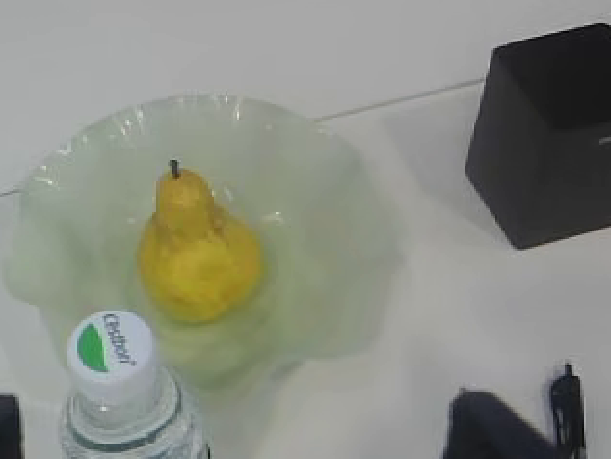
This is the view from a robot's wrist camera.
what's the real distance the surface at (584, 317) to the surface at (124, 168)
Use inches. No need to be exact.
11in
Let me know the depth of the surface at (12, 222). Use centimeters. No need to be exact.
60cm
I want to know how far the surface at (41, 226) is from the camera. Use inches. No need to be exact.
21in
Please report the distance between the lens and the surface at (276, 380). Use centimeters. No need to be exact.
53cm
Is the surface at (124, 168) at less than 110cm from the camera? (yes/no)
Yes
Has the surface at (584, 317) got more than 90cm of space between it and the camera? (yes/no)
No
